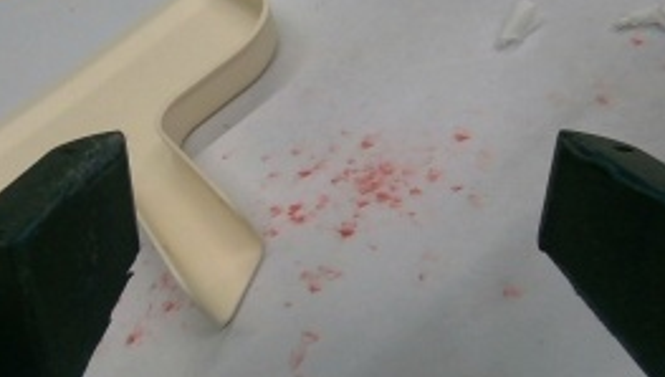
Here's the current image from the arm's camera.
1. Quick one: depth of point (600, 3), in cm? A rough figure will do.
21
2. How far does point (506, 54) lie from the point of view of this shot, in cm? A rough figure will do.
20
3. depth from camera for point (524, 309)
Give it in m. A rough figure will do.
0.15
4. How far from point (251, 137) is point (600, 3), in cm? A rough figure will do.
14
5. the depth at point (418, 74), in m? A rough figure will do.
0.21
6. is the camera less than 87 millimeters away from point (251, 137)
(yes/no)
no
